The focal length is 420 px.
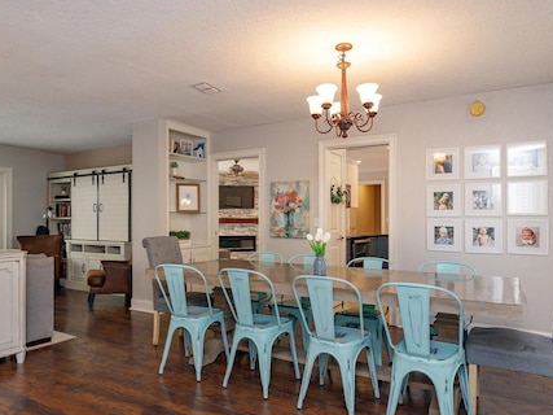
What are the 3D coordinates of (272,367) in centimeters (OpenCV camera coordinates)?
(-4, 132, 337)

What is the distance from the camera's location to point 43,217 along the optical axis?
25.0ft

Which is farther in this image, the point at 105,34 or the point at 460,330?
the point at 105,34

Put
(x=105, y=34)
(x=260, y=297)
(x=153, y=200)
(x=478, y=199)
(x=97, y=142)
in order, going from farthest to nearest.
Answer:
(x=97, y=142) > (x=153, y=200) > (x=478, y=199) > (x=260, y=297) > (x=105, y=34)

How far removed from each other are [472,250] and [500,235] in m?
0.30

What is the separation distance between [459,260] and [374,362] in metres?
1.87

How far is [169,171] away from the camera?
5438 millimetres

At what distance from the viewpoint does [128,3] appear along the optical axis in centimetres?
245

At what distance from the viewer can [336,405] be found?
2.65 m

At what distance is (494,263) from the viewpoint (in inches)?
167

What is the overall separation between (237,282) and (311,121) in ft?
9.84

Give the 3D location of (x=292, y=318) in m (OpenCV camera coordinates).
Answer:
(0.11, 0.85, 3.13)

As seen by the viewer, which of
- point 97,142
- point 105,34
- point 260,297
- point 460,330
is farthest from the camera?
point 97,142

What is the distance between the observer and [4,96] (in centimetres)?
428

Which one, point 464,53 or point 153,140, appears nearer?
point 464,53

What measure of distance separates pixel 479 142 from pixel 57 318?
17.1 ft

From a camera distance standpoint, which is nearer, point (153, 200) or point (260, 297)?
point (260, 297)

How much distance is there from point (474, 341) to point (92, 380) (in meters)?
2.65

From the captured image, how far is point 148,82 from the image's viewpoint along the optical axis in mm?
3872

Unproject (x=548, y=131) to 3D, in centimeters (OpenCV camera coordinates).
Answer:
(254, -70, 404)

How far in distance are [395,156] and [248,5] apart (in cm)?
274

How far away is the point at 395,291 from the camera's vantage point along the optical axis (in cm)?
246

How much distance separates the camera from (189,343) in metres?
3.56
